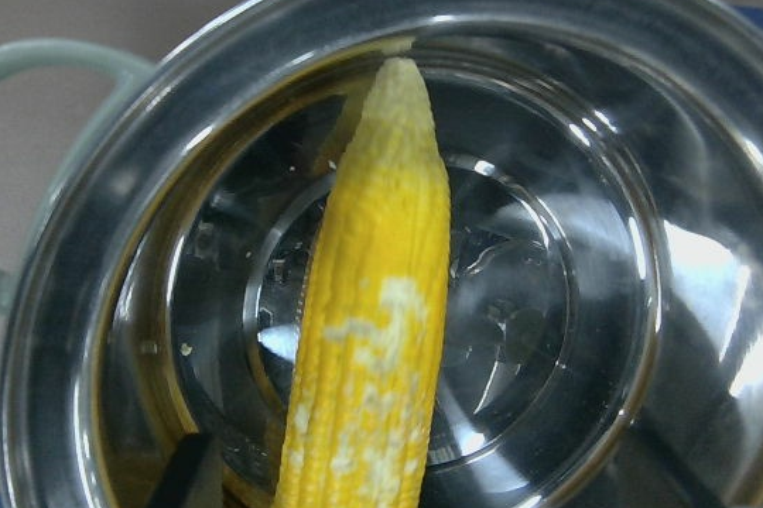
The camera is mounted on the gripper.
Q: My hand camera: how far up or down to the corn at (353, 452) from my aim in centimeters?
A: Down 2.8 centimeters
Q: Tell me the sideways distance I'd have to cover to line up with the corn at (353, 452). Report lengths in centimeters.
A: Left 1.5 centimeters
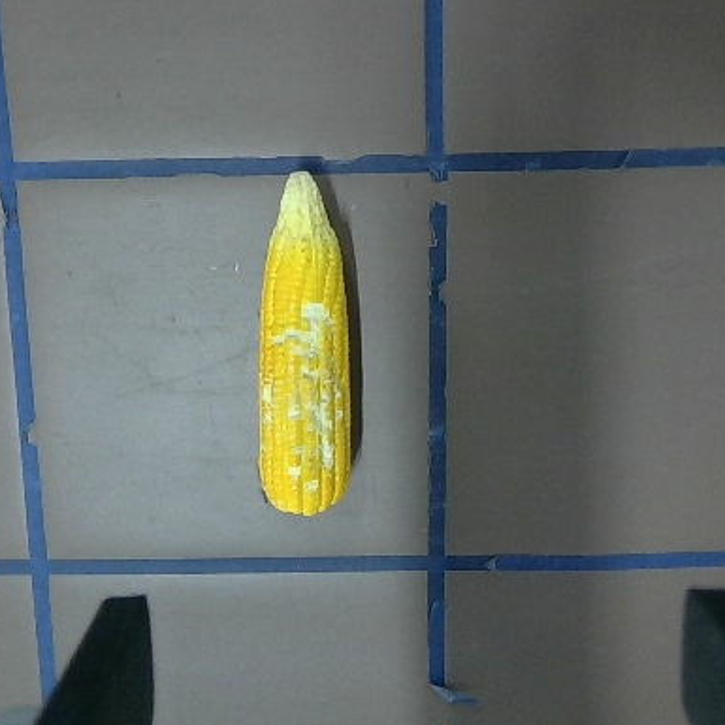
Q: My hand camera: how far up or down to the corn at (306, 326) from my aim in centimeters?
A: Up 1.3 centimeters
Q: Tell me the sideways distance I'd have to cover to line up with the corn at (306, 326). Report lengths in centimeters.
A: Left 3.2 centimeters
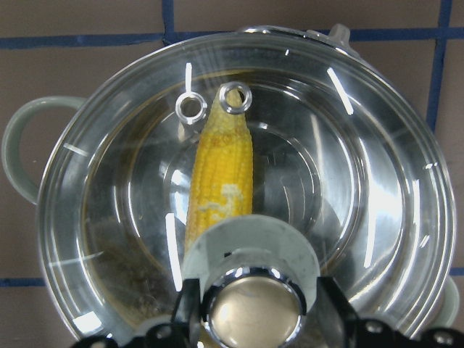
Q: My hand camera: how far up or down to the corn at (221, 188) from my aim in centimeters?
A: Up 4.2 centimeters
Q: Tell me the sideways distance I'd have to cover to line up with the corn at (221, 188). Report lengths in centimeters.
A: Left 2.1 centimeters
